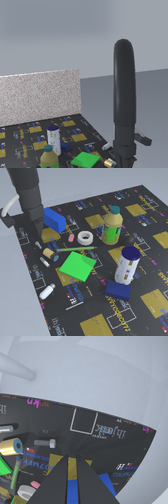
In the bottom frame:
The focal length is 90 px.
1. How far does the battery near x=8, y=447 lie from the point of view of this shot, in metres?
0.100m
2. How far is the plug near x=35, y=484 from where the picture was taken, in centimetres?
14.5cm
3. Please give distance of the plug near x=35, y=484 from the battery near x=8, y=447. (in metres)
0.108m
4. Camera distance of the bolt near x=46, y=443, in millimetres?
123mm
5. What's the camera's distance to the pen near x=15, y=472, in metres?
0.130m
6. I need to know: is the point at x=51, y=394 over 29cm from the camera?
yep
